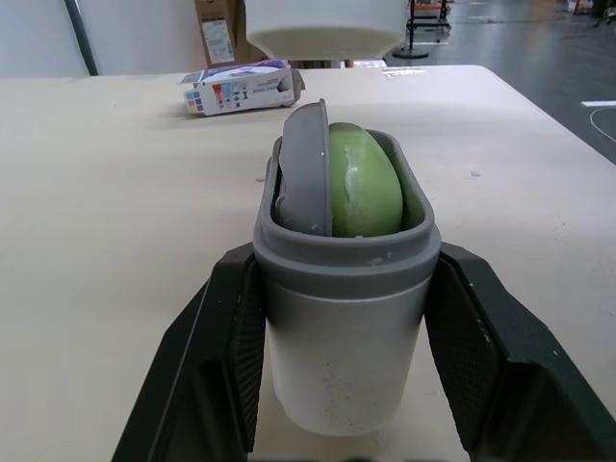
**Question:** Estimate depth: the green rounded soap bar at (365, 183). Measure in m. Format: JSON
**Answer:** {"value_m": 0.083}

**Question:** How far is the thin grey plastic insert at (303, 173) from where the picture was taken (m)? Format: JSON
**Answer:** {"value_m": 0.082}

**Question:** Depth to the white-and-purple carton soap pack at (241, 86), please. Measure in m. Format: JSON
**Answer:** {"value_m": 0.383}

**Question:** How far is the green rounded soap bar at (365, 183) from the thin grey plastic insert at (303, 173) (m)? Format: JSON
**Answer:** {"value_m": 0.014}

